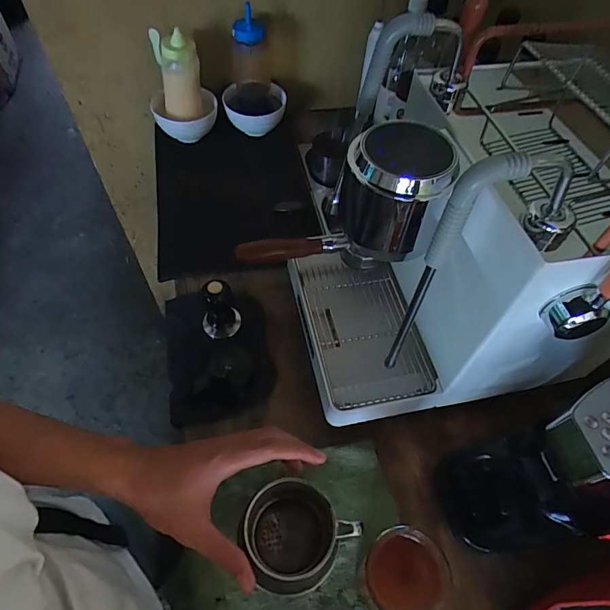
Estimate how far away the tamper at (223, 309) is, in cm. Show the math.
Opposite edges: (220, 279), (220, 340)
True size ≈ 8.7 cm
Apparent size = 340 − 279 = 61 px
Focal length ≈ 440 px
Distance from the camera = focal length × true size / apparent size = 440 × 8.7 / 61 = 62.8 cm
